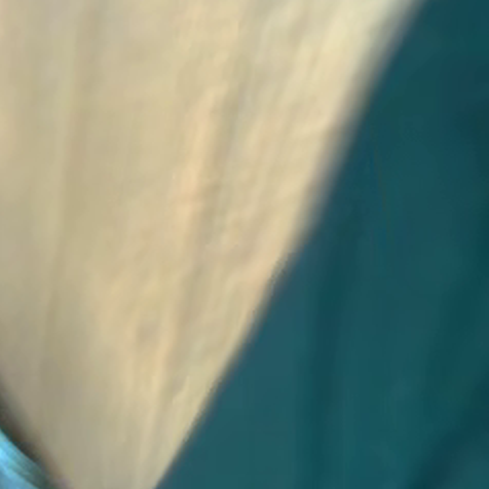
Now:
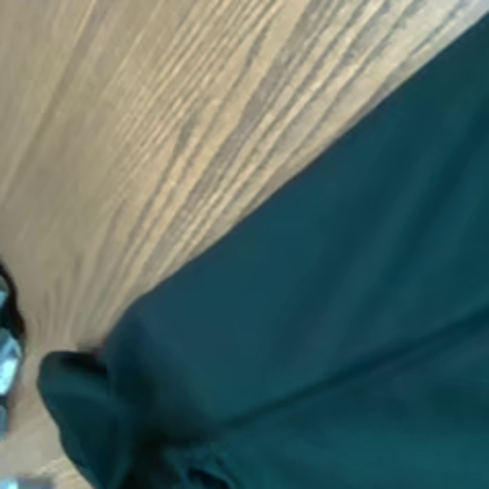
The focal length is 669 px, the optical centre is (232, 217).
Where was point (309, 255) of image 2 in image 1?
[251, 451]
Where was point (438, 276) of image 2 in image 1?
[349, 467]
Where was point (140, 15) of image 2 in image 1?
[91, 237]
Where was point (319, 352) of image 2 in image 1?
out of view
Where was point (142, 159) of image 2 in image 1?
[120, 363]
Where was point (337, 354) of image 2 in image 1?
out of view
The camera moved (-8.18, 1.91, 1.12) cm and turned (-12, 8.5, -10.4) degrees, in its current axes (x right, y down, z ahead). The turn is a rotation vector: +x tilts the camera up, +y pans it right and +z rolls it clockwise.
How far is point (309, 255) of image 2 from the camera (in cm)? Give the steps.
Match in image 1: (251, 451)
Lens distortion: small
Corrected for the turn = (251, 451) rotated by (12, -8.5, 10.4) degrees = (124, 295)
Shift in x = 124 - 309 = -185 px
Pixels from centre = 124 - 232 = -108 px
Depth = (focal length * move right - pixels from centre * move ahead) / shift = (669 * (-8.18) - (-108) * 1.12) / (-185) = (-5472.42 - (-120.96)) / (-185) = -5351.46 / (-185) = 28.9 cm
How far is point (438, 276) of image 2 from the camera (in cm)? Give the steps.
Match in image 1: (349, 467)
Lens distortion: small
Corrected for the turn = (349, 467) rotated by (12, -8.5, 10.4) degrees = (214, 323)
Shift in x = 214 - 438 = -224 px
Pixels from centre = 214 - 232 = -18 px
Depth = (focal length * move right - pixels from centre * move ahead) / shift = (669 * (-8.18) - (-18) * 1.12) / (-224) = (-5472.42 - (-20.16)) / (-224) = -5452.26 / (-224) = 24.3 cm
